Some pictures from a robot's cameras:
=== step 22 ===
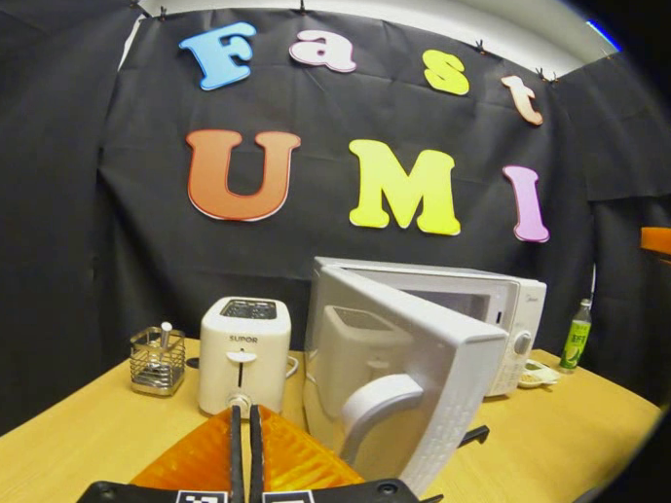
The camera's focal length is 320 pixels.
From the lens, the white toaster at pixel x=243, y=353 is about 0.344 m away.
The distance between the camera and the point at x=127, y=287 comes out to 0.711 m.
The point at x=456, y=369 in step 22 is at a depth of 0.116 m.
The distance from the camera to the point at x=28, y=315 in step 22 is 0.442 m.
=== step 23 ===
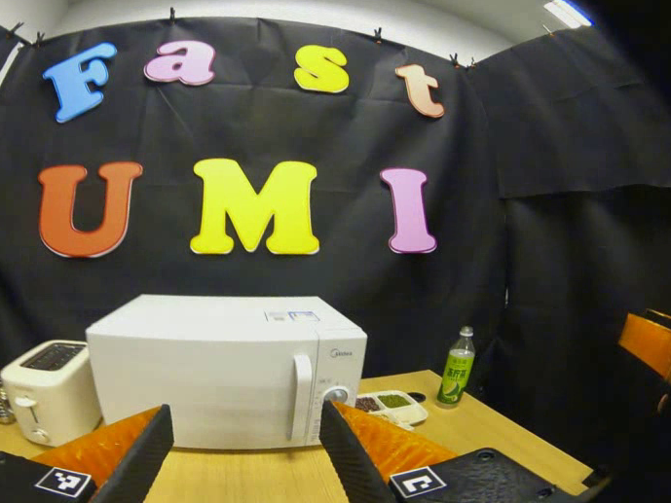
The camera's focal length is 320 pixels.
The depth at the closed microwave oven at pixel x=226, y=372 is 0.377 m.
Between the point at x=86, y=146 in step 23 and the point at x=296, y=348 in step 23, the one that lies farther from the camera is the point at x=86, y=146 in step 23.
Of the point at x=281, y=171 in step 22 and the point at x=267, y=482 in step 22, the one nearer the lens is the point at x=267, y=482 in step 22.
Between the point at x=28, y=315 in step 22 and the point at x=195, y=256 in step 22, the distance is 0.480 m.
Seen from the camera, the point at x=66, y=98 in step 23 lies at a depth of 0.569 m.
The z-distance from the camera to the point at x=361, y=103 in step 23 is 0.936 m.
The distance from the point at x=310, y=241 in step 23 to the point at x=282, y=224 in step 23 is 0.091 m.
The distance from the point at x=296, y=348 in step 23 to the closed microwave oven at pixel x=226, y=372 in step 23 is 0.105 m.
